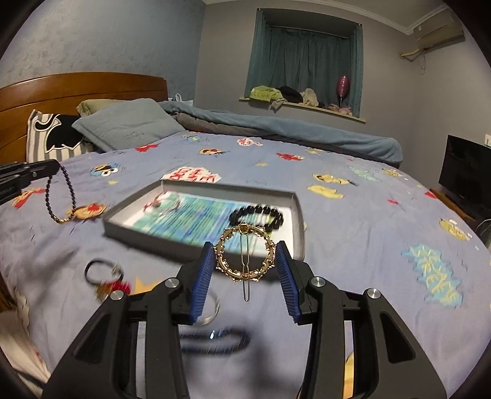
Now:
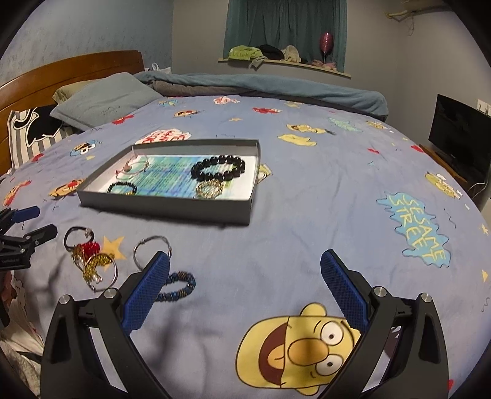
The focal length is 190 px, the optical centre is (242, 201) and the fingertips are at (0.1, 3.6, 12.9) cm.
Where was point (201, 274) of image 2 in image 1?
[255, 328]
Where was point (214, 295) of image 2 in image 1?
[271, 349]
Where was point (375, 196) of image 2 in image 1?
[399, 249]
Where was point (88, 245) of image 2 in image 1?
[117, 285]
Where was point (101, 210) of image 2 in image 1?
[130, 246]
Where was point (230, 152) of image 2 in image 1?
[265, 201]
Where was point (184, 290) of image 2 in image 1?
[238, 345]
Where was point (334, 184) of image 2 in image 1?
[365, 237]
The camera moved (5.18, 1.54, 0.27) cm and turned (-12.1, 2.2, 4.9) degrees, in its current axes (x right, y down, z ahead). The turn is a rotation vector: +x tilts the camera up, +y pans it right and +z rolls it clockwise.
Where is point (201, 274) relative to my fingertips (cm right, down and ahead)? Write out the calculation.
Match in image 1: (255, 328)
Lens distortion: too large to triangulate
Depth ≈ 16.2 cm
Right of the camera ≈ -3.8 cm
Down from the camera ≈ 6.7 cm
Offset = (right, down, depth) - fingertips = (-3.8, 6.7, 16.2) - (0.1, 3.6, 12.9) = (-3.9, 3.1, 3.3) cm
Would closing now pinch that exact spot? no
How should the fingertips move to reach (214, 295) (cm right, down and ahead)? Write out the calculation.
Match in image 1: (271, 349)
Lens distortion: too large to triangulate
Depth ≈ 14.5 cm
Right of the camera ≈ -2.4 cm
Down from the camera ≈ 7.9 cm
Offset = (right, down, depth) - fingertips = (-2.4, 7.9, 14.5) - (0.1, 3.6, 12.9) = (-2.5, 4.3, 1.6) cm
Would closing now pinch that exact spot? no
